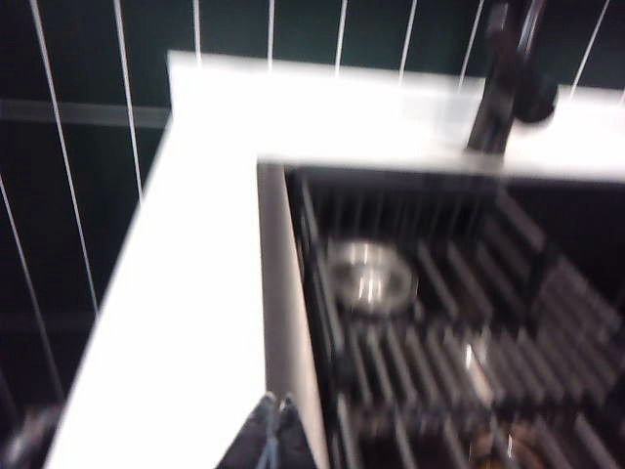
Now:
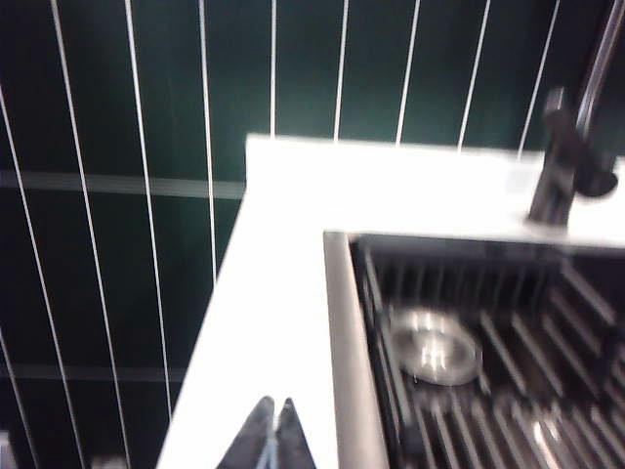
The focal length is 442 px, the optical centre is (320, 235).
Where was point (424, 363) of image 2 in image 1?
[361, 295]
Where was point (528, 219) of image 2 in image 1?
[466, 149]
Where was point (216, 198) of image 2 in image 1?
[137, 127]
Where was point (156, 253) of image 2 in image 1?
[74, 189]
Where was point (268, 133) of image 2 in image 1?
[193, 53]
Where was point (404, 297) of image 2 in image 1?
[343, 229]
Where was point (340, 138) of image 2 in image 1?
[274, 58]
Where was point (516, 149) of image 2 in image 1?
[457, 75]
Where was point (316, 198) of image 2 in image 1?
[251, 127]
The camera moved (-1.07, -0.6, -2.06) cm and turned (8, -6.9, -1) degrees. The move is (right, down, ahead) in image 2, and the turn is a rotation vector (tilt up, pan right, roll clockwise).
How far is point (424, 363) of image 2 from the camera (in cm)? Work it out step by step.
In image 1: (361, 295)
Lens distortion: small
Without the rotation = (361, 295) rotated by (-8, 6.9, 1) degrees = (416, 363)
Shift in x = 416 − 424 = -8 px, too small to triangulate
Depth by eye ≈ 36.9 cm
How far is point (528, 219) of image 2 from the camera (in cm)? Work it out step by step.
In image 1: (466, 149)
Lens distortion: small
Without the rotation = (466, 149) rotated by (-8, 6.9, 1) degrees = (526, 212)
Shift in y = 212 − 219 = -7 px, too small to triangulate
Depth by eye ≈ 51.5 cm
